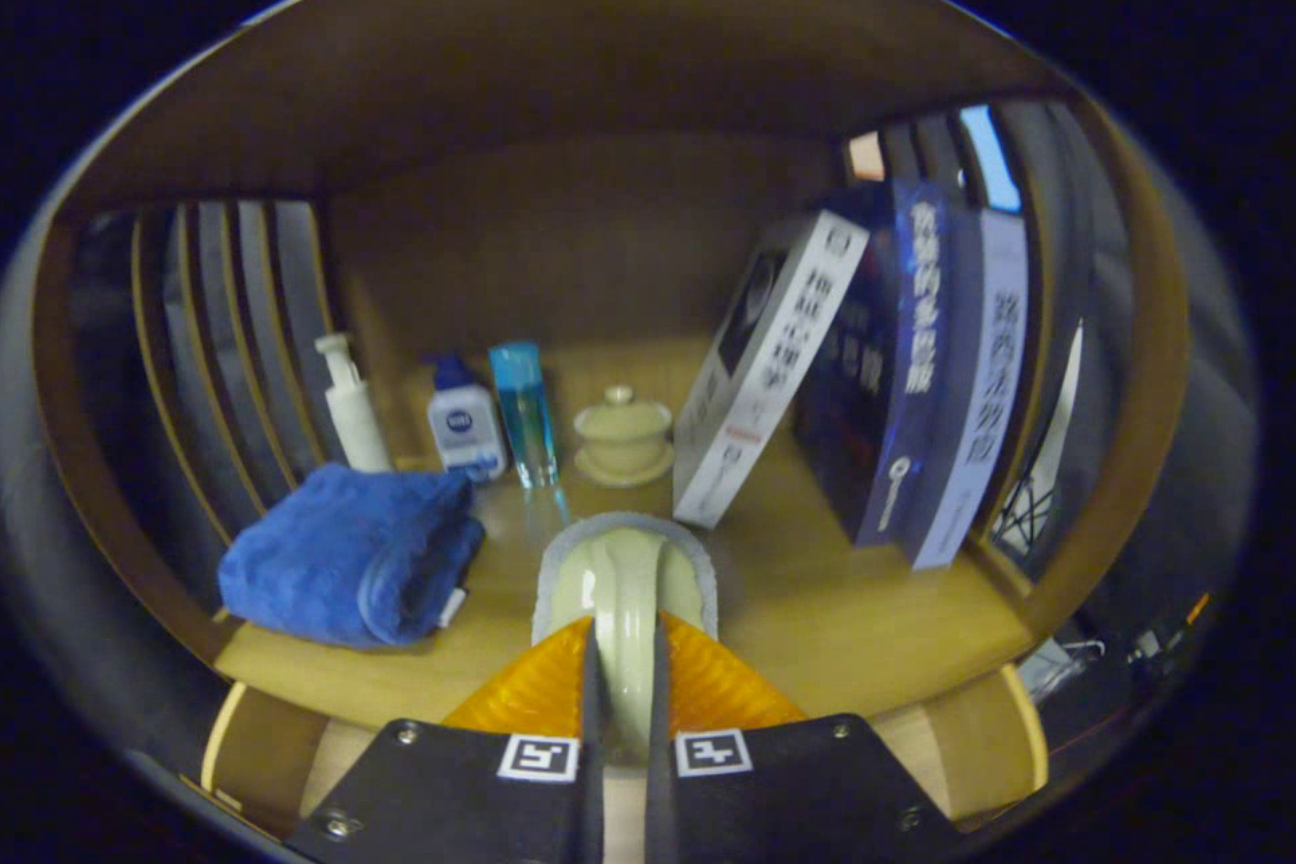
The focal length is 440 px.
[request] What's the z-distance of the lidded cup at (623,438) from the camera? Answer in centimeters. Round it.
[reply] 34 cm.
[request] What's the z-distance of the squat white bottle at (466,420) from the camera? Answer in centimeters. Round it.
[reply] 37 cm.
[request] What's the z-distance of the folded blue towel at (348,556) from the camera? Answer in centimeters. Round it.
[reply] 21 cm.
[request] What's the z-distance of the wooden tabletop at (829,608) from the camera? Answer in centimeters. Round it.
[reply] 23 cm.
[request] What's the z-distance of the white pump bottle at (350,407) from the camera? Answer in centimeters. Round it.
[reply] 34 cm.
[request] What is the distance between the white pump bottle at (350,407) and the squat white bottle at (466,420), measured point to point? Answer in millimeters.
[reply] 111 mm.
